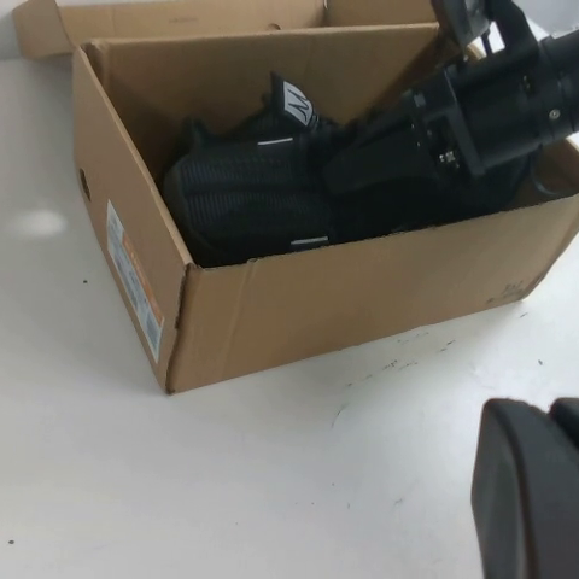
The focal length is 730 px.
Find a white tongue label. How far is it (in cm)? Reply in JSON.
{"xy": [299, 109], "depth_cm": 52.6}
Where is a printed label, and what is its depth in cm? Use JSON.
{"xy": [136, 286], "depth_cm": 48.1}
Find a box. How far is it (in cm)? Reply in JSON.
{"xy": [211, 326], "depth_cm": 43.2}
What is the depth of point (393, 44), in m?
0.608
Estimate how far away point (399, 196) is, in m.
0.480
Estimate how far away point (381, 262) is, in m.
0.454
